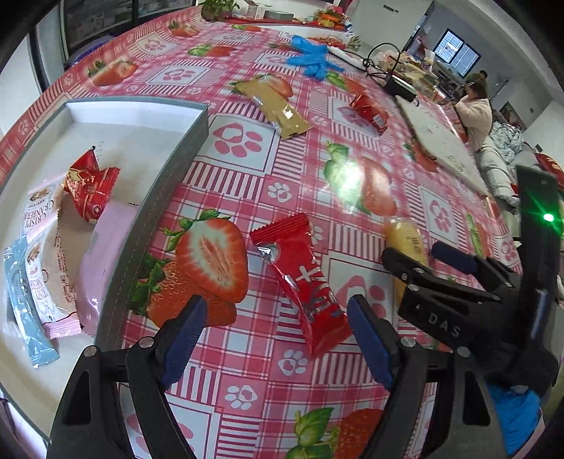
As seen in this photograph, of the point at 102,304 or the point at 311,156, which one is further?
the point at 311,156

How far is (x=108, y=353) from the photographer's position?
59 mm

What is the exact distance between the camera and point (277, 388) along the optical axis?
0.377ft

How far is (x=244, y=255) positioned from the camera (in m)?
0.144

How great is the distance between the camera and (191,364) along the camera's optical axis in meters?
0.109

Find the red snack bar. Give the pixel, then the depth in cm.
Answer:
[303,282], 12.4 cm

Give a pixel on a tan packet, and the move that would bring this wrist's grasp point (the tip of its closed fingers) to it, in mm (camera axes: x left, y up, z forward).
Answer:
[275, 102], offset (1, 178, 61)

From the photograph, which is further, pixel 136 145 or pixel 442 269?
pixel 442 269

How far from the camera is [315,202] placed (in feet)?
0.572

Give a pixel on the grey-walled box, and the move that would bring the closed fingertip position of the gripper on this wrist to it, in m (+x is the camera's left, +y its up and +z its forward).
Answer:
(166, 198), offset (0.075, 0.064, 0.001)

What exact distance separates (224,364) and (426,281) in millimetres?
136

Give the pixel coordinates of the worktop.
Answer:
(353, 117)

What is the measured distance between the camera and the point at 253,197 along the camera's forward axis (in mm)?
162

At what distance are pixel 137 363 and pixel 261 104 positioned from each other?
23.1 cm

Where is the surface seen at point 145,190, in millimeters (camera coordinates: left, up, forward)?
(100, 38, 140)

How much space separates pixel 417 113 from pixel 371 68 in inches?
7.12

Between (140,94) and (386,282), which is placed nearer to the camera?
(386,282)

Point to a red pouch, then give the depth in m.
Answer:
(370, 111), 0.234 m

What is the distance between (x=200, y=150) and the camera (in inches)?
6.60

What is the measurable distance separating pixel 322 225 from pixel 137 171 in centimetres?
15.8

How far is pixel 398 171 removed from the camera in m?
0.224

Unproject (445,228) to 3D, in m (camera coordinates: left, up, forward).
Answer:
(-0.210, 0.016, 0.211)
